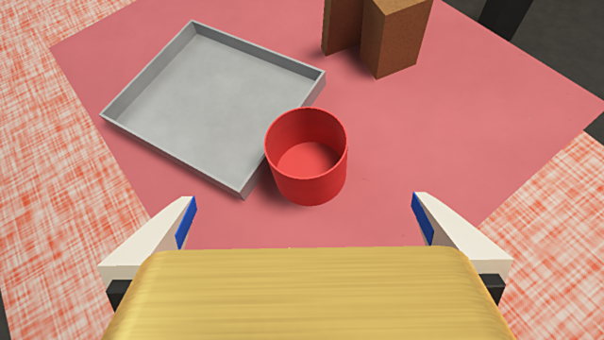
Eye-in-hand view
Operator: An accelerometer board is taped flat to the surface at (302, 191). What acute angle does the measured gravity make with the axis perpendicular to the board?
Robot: 90°.
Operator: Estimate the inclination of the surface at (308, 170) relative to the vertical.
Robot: 90°.
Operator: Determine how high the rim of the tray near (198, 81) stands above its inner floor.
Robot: 2cm.
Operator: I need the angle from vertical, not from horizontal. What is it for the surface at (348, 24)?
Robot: 12°.
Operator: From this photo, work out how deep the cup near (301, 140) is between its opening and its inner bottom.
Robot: 6cm.
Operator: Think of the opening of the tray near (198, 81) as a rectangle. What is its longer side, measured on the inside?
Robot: 19cm.
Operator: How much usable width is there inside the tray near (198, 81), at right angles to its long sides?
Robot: 16cm.
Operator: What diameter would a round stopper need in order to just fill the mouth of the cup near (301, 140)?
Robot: 7cm.
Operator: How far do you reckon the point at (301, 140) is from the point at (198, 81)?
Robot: 16cm.
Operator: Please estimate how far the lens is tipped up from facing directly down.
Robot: 27°.
